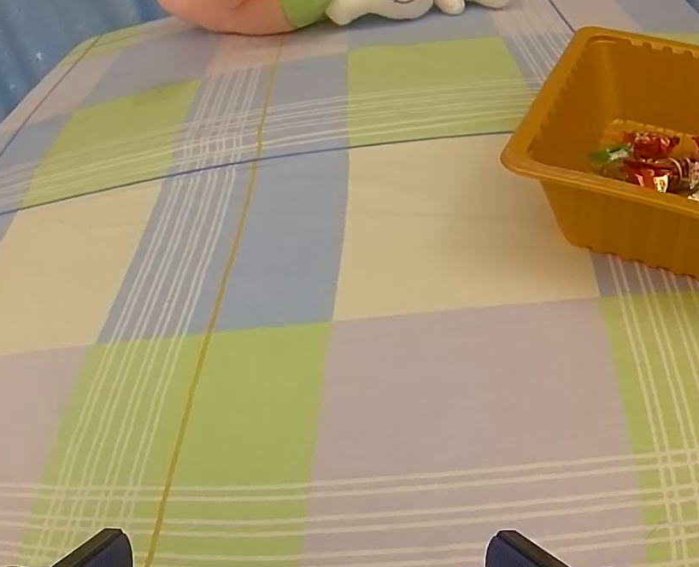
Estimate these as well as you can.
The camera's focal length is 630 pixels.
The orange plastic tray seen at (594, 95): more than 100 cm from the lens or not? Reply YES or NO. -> NO
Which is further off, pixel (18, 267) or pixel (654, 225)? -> pixel (18, 267)
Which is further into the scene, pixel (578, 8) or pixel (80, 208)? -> pixel (578, 8)
